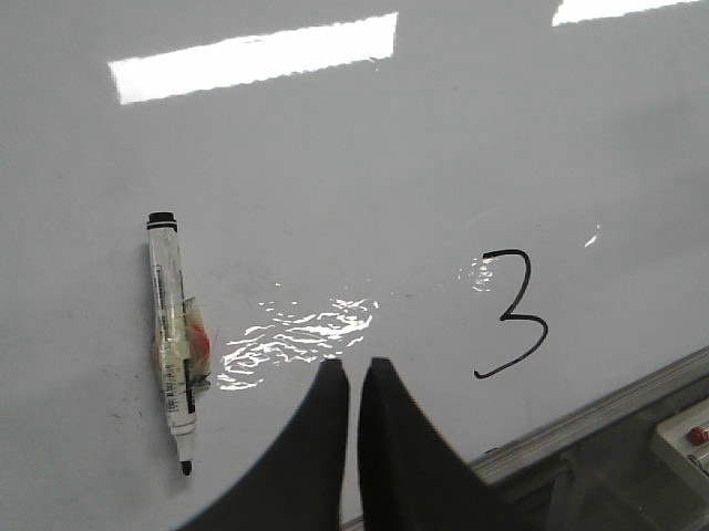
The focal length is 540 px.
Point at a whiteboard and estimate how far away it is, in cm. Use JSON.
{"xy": [340, 196], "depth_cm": 35.0}
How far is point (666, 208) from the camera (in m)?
0.445
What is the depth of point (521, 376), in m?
0.380
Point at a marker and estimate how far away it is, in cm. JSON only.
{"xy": [173, 353], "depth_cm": 27.9}
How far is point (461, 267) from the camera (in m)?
0.375
